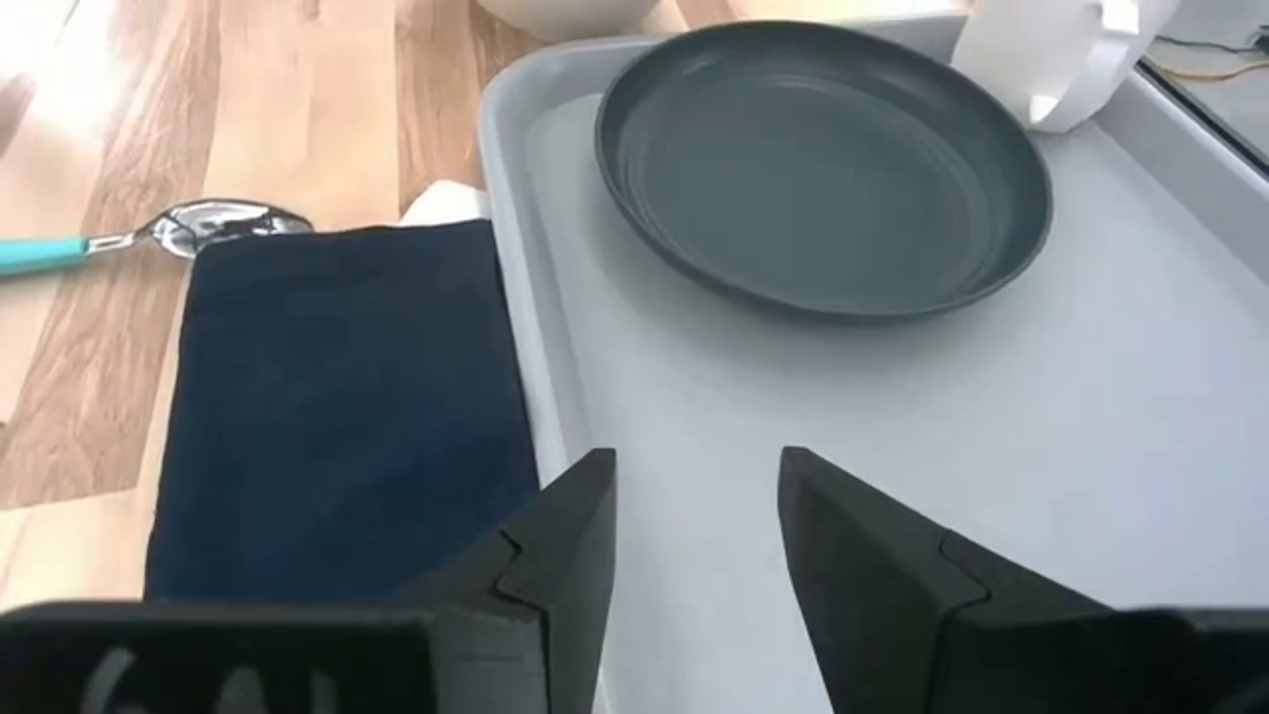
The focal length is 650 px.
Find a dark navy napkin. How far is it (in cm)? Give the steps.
Position in the image: (349, 455)
Endpoints: (169, 429), (523, 403)
Span in pixels = √((523 − 169)² + (429 − 403)²) = 355 px
Physical span ≈ 11.7 cm
Distance = focal length × physical span / span in pixels = 650 × 11.7 / 355 = 21.4 cm
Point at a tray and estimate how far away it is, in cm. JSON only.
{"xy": [1051, 413], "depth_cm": 24.8}
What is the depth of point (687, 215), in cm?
29.1
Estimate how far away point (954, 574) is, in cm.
6.5
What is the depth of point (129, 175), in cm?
29.7
